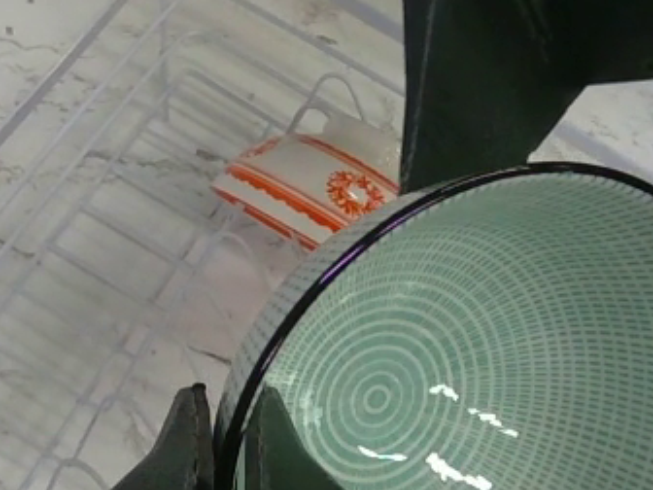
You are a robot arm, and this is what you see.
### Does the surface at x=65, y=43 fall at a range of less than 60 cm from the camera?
Yes.

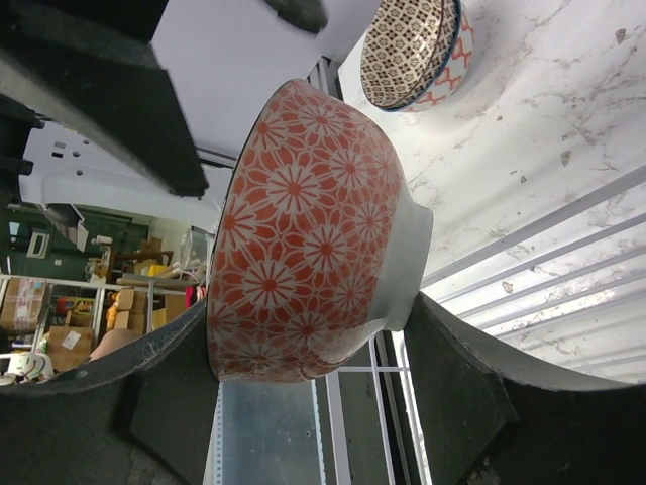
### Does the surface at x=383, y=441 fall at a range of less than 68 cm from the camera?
Yes.

